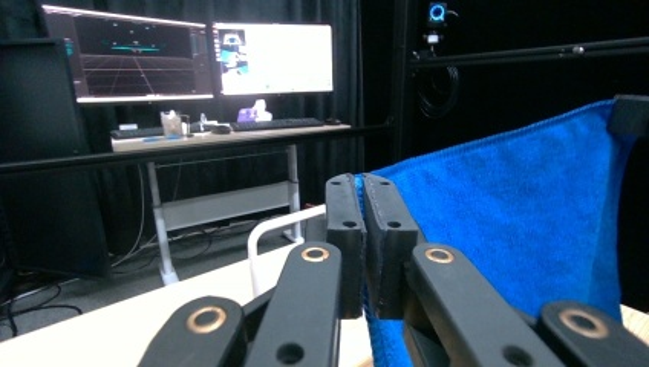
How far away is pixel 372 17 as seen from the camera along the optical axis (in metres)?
1.501

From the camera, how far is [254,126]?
149.3 centimetres

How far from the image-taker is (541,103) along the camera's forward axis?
116.6 cm

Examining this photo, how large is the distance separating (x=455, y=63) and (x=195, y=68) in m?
1.175

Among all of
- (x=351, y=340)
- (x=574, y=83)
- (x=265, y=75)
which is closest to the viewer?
(x=351, y=340)

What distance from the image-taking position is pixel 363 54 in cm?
154.6

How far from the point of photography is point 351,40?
97.20 inches

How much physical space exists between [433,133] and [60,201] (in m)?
1.693

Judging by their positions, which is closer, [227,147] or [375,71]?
[227,147]

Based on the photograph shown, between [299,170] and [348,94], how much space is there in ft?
2.319

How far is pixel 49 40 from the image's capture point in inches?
47.04

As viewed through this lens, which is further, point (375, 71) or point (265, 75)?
point (265, 75)

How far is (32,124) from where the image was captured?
4.359 feet

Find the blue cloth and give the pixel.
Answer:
[521,207]

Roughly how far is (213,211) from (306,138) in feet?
2.489

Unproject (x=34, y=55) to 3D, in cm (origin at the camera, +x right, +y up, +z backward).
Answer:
(-108.3, 47.7, -123.4)

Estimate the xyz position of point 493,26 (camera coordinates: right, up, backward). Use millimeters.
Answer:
(652, 599, -1260)

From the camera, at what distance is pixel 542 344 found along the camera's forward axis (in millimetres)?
50
